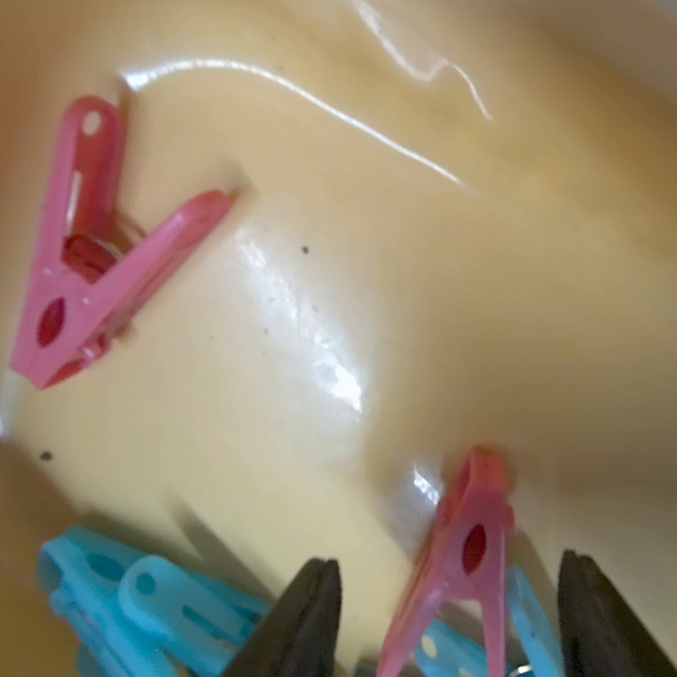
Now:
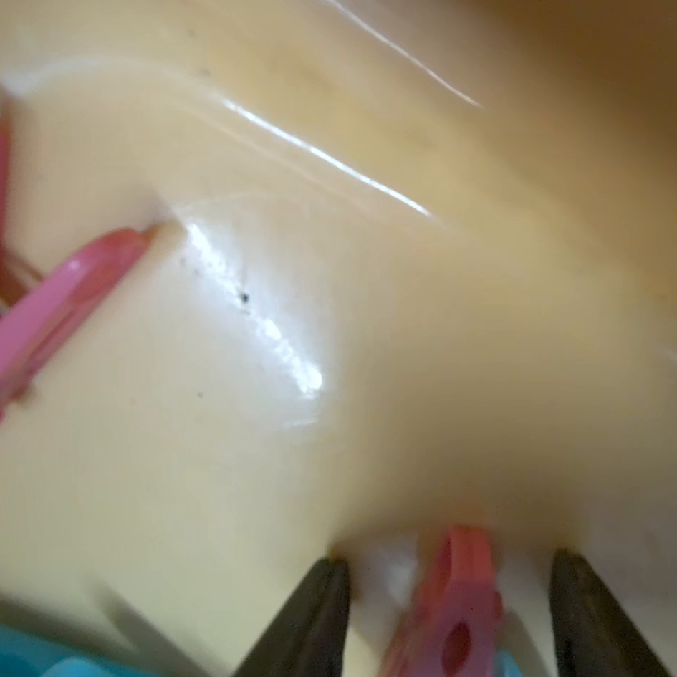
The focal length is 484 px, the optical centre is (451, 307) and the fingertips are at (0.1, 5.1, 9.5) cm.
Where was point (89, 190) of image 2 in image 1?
[185, 163]
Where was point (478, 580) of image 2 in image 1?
[493, 491]
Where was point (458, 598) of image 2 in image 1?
[475, 505]
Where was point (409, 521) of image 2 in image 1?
[439, 438]
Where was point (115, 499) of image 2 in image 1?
[192, 423]
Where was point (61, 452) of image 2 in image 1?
[150, 381]
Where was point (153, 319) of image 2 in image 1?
[231, 268]
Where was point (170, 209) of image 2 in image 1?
[248, 177]
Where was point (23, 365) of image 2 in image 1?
[130, 303]
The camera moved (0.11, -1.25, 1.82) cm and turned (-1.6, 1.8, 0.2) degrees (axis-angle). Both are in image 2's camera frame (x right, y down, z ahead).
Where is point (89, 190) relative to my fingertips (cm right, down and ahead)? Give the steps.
Match in image 1: (185, 163)
Lens distortion: small
Corrected for the turn = (185, 163) rotated by (1.6, -1.8, -0.2) degrees = (162, 146)
Shift in x = 162 - 89 = 73 px
Pixels from centre = 162 - 451 = -289 px
Depth = (focal length · move right - pixels from centre · move ahead) / shift = (484 · 0.11 - (-289) · 1.82) / 73 = (53.24 - (-525.98)) / 73 = 579.22 / 73 = 7.9 cm
Right of the camera = (x - centre x) · depth / focal length = (89 - 451) · 7.9 / 484 = -5.9 cm
Down from the camera = (y - centre y) · depth / focal length = (190 - 307) · 7.9 / 484 = -1.9 cm
From the fingertips = (right, down, depth) - fingertips = (-5.9, -1.9, 7.9) - (0.1, 5.1, 9.5) = (-6.0, -7.0, -1.6) cm
Would the fingertips close on that exact spot? no
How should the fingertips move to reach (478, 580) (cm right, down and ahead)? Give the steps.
Match in image 1: (493, 491)
Lens distortion: small
Corrected for the turn = (493, 491) rotated by (1.6, -1.8, -0.2) degrees = (478, 475)
Shift in y = 475 - 580 = -105 px
Pixels from centre = 475 - 307 = 168 px
Depth = (focal length · move down - pixels from centre · move ahead) / shift = (484 · (-1.25) - 168 · 1.82) / (-105) = (-605 - 305.76) / (-105) = -910.76 / (-105) = 8.7 cm
Right of the camera ≈ 0.5 cm
Down from the camera ≈ 4.6 cm
From the fingertips = (right, down, depth) - fingertips = (0.5, 4.6, 8.7) - (0.1, 5.1, 9.5) = (0.4, -0.5, -0.8) cm
Would the fingertips close on that exact spot? yes
